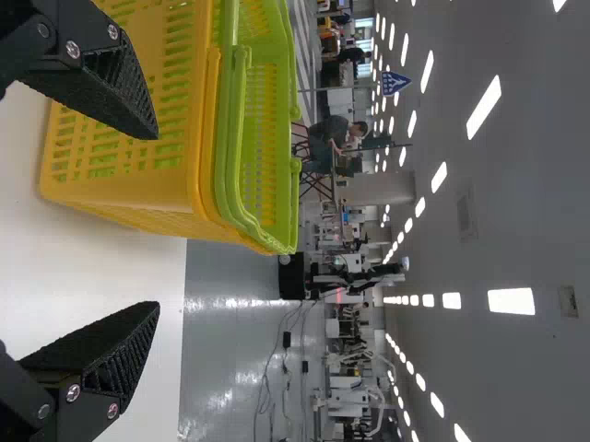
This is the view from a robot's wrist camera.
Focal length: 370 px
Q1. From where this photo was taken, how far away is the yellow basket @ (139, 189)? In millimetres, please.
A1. 299mm.

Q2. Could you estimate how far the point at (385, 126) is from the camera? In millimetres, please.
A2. Around 9399mm.

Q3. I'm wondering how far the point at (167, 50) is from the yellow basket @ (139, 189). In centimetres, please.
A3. It comes to 13.1cm.

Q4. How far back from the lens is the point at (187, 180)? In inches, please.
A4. The camera is 10.8in from the point at (187, 180).

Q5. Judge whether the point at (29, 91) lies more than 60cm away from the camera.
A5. No

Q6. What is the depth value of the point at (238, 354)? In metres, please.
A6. I'd say 2.951m.

